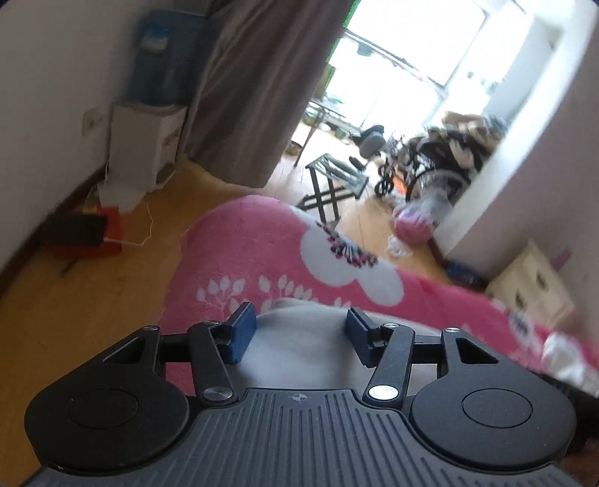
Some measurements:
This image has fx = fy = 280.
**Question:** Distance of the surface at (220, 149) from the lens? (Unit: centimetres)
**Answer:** about 125.3 cm

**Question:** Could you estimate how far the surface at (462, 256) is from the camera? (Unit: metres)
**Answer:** about 1.592 m

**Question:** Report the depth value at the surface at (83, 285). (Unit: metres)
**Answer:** about 0.672 m

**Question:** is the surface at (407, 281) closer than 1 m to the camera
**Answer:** yes

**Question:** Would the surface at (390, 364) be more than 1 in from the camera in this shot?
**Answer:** yes

